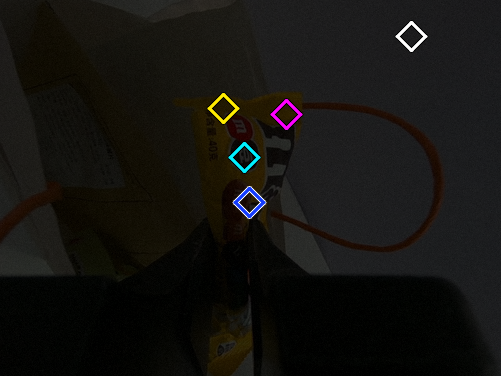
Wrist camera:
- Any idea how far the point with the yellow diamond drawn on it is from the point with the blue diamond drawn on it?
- 4.0cm
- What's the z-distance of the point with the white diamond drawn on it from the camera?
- 31.8cm
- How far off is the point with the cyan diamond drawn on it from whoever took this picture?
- 11.7cm
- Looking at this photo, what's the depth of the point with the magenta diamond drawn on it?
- 13.8cm
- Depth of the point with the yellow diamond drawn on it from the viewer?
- 12.7cm
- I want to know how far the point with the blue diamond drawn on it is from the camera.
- 12.2cm
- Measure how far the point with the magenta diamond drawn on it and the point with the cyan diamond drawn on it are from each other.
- 3.5cm
